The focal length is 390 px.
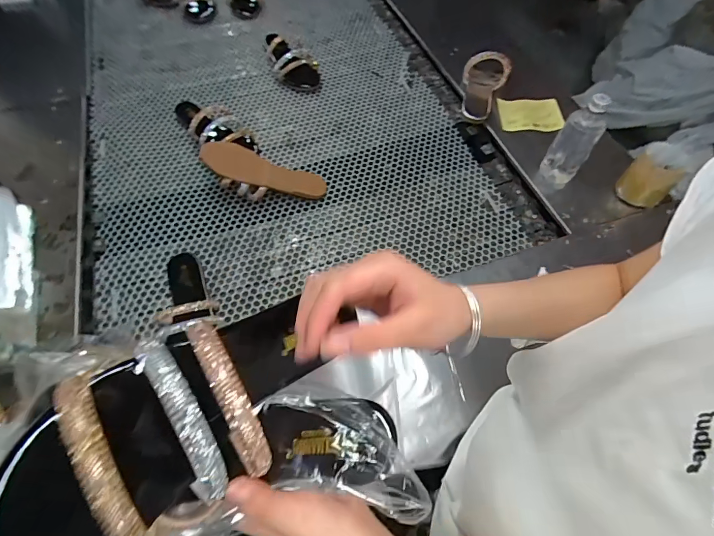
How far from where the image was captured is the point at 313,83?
37.75 inches

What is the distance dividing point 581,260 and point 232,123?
0.779 meters

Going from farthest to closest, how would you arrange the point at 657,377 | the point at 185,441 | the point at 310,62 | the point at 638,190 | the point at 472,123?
the point at 310,62
the point at 472,123
the point at 638,190
the point at 657,377
the point at 185,441

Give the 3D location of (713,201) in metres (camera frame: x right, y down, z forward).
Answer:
(0.244, -0.046, 0.265)

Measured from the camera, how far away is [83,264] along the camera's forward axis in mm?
702

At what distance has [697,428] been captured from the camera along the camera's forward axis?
185mm

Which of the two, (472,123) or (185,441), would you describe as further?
(472,123)

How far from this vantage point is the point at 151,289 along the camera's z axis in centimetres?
68.7

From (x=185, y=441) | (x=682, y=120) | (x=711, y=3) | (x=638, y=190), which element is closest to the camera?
(x=185, y=441)

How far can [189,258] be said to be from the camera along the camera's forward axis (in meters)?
0.718

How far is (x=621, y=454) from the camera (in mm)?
216

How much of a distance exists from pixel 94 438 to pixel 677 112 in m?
2.140

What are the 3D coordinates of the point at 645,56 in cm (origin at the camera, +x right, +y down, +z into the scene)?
(120.7, -88.7, 161.9)

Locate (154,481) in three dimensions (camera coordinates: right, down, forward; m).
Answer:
(-0.127, 0.133, 0.242)

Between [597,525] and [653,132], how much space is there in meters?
1.973

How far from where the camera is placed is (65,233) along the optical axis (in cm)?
70.8

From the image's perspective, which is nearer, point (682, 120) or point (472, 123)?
point (472, 123)

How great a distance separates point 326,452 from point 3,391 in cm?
60.4

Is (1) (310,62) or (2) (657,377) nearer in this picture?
(2) (657,377)

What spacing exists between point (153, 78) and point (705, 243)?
1.163 metres

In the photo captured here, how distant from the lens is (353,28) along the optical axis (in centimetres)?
108.9

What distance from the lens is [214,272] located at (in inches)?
28.12

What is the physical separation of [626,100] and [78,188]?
2.009 metres
